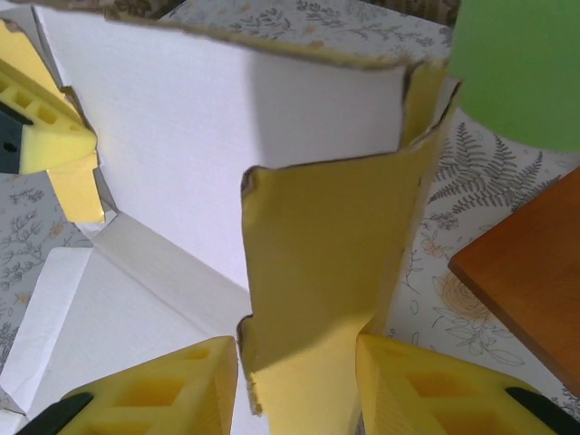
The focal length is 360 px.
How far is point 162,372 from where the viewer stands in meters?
0.071

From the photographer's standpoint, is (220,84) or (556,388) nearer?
(220,84)

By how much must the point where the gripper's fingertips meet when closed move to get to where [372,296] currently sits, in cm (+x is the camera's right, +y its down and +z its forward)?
(2.0, -1.4, 0.1)

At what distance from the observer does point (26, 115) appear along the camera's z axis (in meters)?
0.176

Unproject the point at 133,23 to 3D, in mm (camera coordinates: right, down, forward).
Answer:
(-63, -77, 139)

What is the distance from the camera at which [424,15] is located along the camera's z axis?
1.500 feet

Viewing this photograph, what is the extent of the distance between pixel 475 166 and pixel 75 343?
0.364 m

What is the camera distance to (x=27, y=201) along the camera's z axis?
42.8 cm

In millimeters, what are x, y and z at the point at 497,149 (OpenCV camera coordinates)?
(189, -62, 323)

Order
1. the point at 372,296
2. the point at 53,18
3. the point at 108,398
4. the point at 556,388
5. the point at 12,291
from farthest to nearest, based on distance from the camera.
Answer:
the point at 12,291, the point at 556,388, the point at 53,18, the point at 372,296, the point at 108,398

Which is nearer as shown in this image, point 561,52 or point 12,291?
point 561,52

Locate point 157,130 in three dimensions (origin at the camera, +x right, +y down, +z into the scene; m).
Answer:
(-0.065, -0.042, 0.170)

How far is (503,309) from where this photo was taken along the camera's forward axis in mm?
238

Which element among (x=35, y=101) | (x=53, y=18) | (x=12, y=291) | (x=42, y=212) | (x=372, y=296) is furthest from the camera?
(x=42, y=212)

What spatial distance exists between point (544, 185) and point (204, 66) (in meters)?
0.297

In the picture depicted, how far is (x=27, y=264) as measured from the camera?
0.376m

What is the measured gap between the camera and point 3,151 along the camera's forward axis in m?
0.181

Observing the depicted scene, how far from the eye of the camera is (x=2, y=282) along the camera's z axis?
14.59 inches

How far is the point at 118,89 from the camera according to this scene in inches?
6.53

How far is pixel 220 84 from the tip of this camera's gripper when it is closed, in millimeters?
98

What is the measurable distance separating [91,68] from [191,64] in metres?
0.068

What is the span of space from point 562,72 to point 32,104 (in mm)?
227

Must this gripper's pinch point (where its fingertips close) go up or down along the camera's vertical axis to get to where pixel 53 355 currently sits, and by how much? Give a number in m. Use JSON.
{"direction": "down", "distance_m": 0.072}

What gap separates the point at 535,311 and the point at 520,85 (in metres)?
0.183

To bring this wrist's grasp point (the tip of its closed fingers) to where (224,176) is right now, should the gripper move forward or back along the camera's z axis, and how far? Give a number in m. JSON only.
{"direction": "forward", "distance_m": 0.070}

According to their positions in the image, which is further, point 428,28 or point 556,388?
point 428,28
